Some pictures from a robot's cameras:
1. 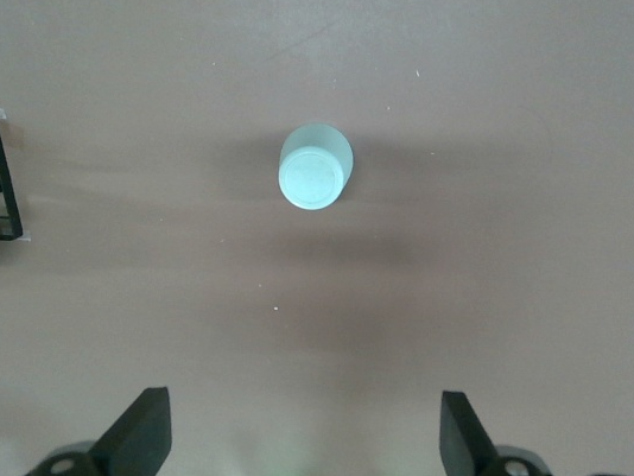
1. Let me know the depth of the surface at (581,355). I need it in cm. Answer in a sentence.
The surface at (581,355) has a depth from the camera of 53.7 cm.
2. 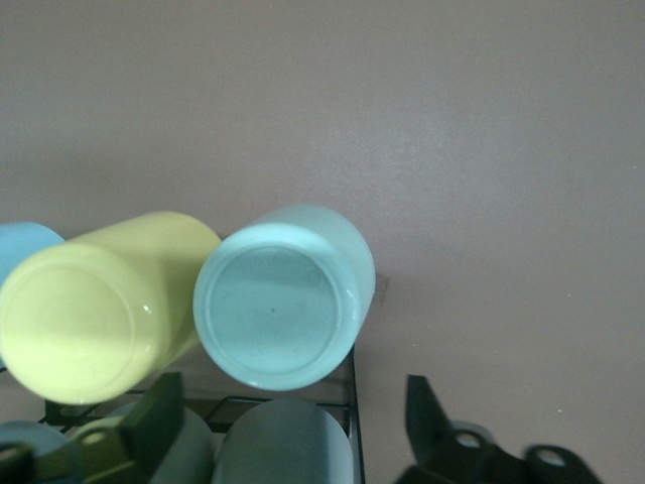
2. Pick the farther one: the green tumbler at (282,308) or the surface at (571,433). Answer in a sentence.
Comparing the green tumbler at (282,308) with the surface at (571,433), the object at greater depth is the surface at (571,433).
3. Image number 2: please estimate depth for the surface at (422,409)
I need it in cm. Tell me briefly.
The surface at (422,409) sits 12.4 cm from the camera.
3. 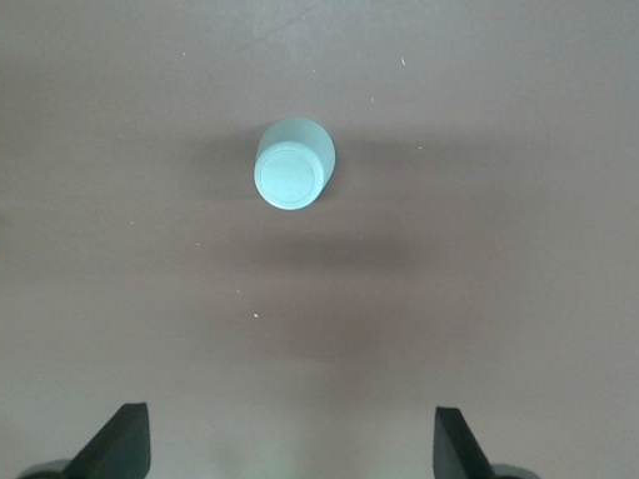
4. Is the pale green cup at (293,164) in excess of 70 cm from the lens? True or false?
false
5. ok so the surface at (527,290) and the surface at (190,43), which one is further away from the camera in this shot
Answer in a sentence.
Given the surface at (527,290) and the surface at (190,43), the farther one from the lens is the surface at (527,290).
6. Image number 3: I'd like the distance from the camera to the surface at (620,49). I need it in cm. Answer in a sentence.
The range from the camera to the surface at (620,49) is 42.3 cm.
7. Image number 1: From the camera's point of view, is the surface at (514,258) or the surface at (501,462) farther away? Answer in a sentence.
Of the surface at (501,462) and the surface at (514,258), the one farther from the camera is the surface at (514,258).
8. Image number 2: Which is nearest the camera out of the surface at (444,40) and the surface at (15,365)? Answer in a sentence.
Looking at the surface at (444,40) and the surface at (15,365), the camera sits closer to the surface at (15,365).
